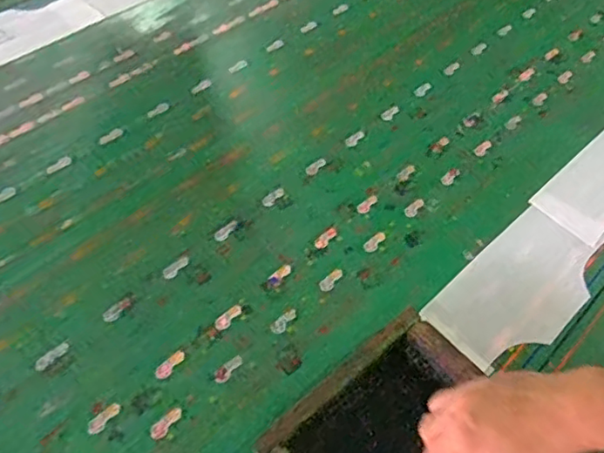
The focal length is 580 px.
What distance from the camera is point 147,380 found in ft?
2.227

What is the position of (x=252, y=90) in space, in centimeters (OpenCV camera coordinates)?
(-7.0, -21.7, 95.7)

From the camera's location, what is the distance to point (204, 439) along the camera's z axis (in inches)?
25.10

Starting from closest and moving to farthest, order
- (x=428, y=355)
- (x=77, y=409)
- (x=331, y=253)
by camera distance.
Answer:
(x=428, y=355) → (x=77, y=409) → (x=331, y=253)

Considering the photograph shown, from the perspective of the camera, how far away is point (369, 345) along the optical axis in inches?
24.33

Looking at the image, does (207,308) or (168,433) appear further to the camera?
(207,308)

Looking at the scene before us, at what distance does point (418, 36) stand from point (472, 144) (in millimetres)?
278

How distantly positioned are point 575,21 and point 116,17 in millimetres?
845

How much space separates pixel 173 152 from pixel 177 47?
24.9cm

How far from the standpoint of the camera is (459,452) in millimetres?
440

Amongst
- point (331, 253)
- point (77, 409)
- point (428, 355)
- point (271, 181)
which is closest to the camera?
point (428, 355)

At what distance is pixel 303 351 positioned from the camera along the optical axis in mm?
679

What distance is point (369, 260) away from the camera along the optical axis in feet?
2.418

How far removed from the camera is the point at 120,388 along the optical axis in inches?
26.73

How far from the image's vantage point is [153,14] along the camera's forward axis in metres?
1.139

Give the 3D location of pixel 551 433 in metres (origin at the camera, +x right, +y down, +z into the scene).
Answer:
(0.181, 0.151, 0.398)

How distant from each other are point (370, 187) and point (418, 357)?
0.271 m

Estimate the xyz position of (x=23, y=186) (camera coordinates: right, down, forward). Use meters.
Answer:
(-0.355, -0.055, 0.877)

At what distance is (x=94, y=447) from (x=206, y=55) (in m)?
0.634

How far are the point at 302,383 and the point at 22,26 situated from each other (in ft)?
2.792

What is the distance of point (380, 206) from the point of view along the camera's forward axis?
0.780 metres

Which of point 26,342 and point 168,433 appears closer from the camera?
point 168,433

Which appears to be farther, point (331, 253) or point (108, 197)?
point (108, 197)
